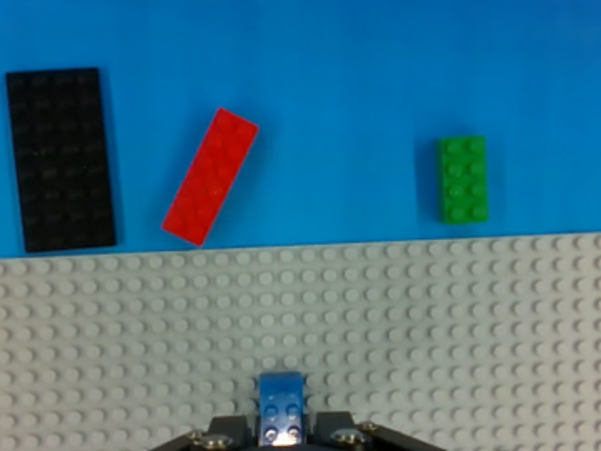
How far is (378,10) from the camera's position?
27.6 centimetres

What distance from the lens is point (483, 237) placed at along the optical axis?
11.22 inches

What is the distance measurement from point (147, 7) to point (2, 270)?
0.108 metres

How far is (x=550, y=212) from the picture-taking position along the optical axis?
0.287 metres

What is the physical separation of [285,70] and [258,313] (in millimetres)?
90

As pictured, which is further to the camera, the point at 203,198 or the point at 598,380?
the point at 598,380

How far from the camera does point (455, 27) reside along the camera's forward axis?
279 millimetres

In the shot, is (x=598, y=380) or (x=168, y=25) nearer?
(x=168, y=25)

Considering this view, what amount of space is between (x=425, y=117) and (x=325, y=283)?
0.072 meters

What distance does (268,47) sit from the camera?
27.3 centimetres

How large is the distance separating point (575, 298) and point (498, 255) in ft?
0.113

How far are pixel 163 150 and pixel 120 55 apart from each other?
0.037m

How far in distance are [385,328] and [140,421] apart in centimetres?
9.8

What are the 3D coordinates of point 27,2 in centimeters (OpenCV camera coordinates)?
(-9.6, -7.8, 26.5)

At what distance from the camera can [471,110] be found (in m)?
0.281

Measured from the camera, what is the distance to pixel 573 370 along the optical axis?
291 millimetres

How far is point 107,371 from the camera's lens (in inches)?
10.87

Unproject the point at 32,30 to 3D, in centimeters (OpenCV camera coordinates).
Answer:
(-9.5, -6.9, 26.5)

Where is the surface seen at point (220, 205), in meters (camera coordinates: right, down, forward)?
(-0.029, -0.007, 0.268)

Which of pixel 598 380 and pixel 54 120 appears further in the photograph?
pixel 598 380

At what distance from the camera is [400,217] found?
28.2 cm
